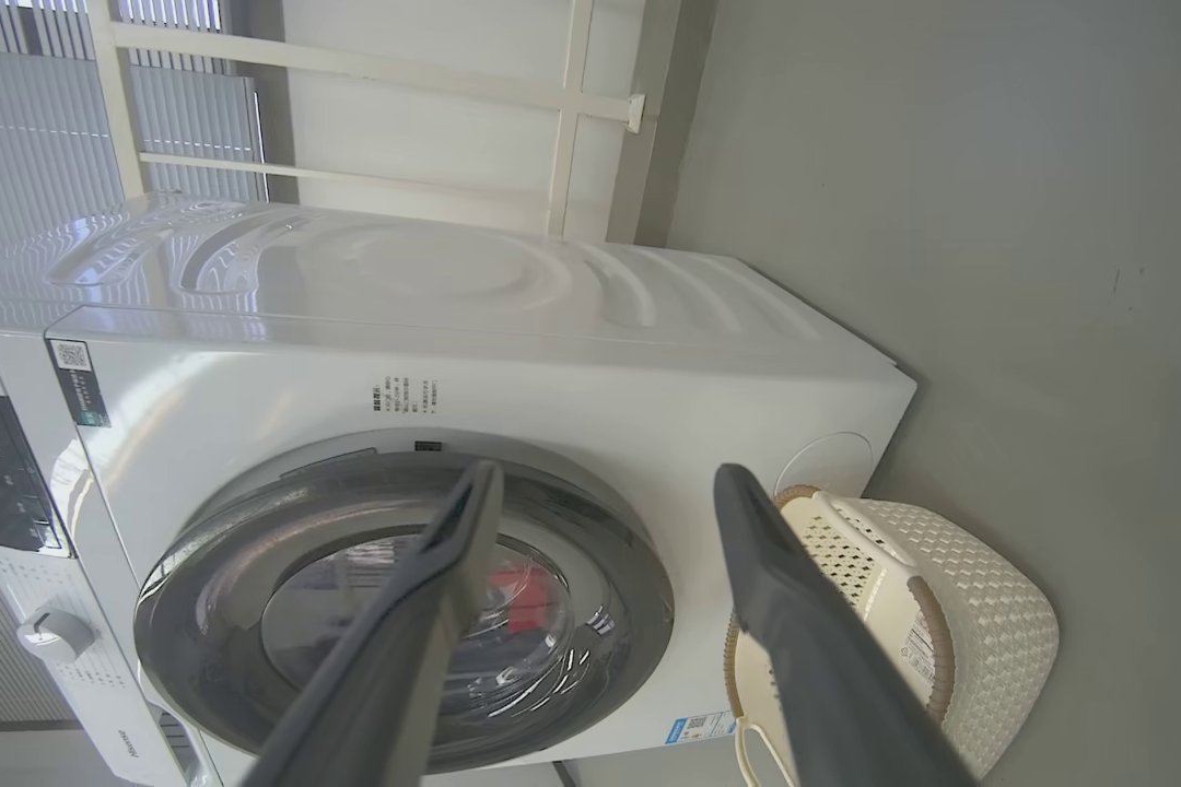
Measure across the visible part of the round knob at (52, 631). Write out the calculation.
Physical size ≈ 5.3 cm
Edge pixels: (35, 613), (78, 657)
Apparent size = √((78 − 35)² + (657 − 613)²) = 62 px
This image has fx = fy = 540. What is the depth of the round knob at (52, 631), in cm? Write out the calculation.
Distance = focal length × physical size / apparent size = 540 × 5.3 / 62 = 46.2 cm
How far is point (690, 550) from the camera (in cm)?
51.7
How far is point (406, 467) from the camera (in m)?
0.364
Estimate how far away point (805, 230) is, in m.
0.643
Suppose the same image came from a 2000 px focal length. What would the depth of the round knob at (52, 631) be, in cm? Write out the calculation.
Distance = focal length × physical size / apparent size = 2000 × 5.3 / 62 = 171.0 cm
